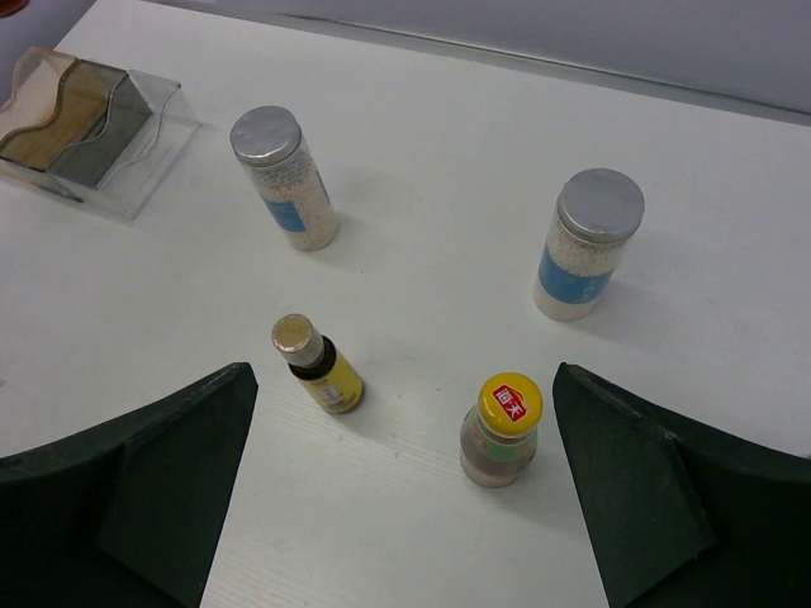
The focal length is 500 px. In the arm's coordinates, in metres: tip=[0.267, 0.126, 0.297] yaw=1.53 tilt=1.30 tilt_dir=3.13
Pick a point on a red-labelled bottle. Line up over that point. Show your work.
Red-labelled bottle: at (502, 431)
Spot straight below the gripper: (443, 477)
Offset right in the image ≈ 0.037 m
Offset up in the image ≈ 0.004 m
Image right, in the arm's axes = (cos(yaw), sin(yaw)) = (cos(1.53), sin(1.53)) = (0.041, 0.999)
Image up, in the arm's axes = (-sin(yaw), cos(yaw)) = (-0.999, 0.041)
Move = offset right × image right + offset up × image up = 0.037 × (0.041, 0.999) + 0.004 × (-0.999, 0.041) = (-0.002, 0.037) m
Goal = tip + move = (0.267, 0.126) + (-0.002, 0.037) = (0.265, 0.163) m
Distance to move = √((-0.002)² + 0.037²) = 0.037 m
Lined up before moving (within 0.02 m)? 0.037 ≥ 0.02, so no
